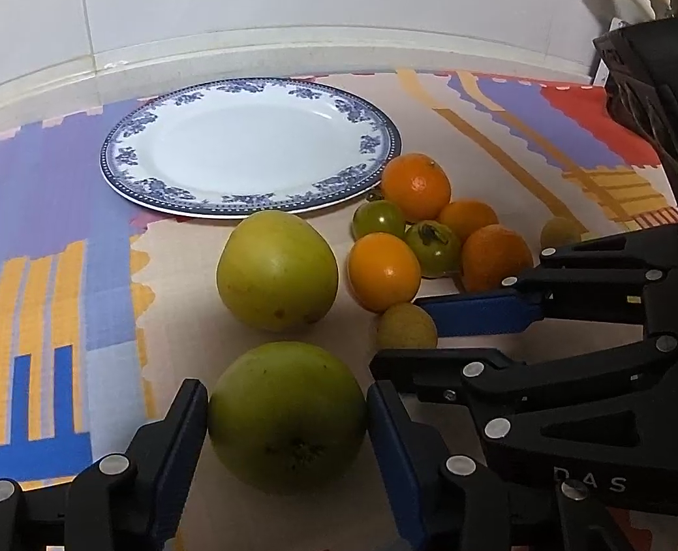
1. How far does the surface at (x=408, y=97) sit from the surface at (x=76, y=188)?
13 inches
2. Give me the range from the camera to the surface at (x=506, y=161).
12 inches
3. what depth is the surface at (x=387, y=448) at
4 inches
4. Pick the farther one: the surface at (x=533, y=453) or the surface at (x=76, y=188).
the surface at (x=76, y=188)
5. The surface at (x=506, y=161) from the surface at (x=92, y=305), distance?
13 inches
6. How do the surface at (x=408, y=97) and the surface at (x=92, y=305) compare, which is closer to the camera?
the surface at (x=92, y=305)
